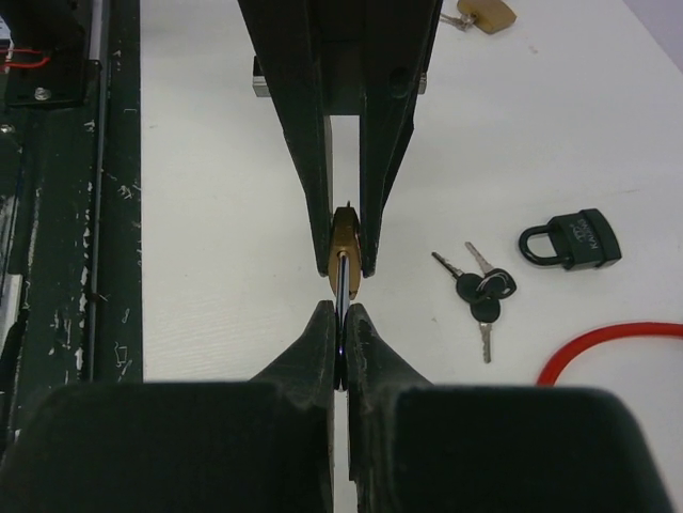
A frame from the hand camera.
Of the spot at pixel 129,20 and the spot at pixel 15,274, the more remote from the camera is the spot at pixel 129,20.
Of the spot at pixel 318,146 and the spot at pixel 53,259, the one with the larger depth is the spot at pixel 53,259.
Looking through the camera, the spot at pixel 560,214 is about 0.43 m away.
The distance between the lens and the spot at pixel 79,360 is 0.31 m.
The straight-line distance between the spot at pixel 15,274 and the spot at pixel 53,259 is 0.03 m.
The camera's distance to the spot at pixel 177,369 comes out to 0.32 m.
